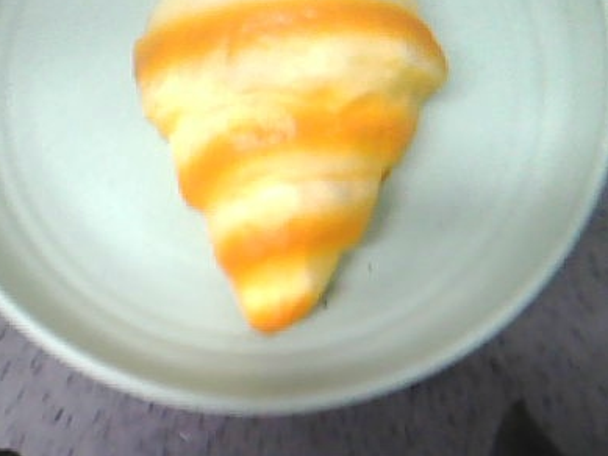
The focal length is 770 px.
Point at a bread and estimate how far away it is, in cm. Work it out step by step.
Position in the image: (289, 63)
Edge pixels: (173, 160), (429, 29)
Size in pixels = √((429 - 173)² + (160 - 29)²) = 288 px
True size ≈ 7.5 cm
Distance from the camera = focal length · true size / size in pixels = 770 · 7.5 / 288 = 20.1 cm
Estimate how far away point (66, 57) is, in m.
0.239
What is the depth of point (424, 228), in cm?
22.6
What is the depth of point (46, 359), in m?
0.227
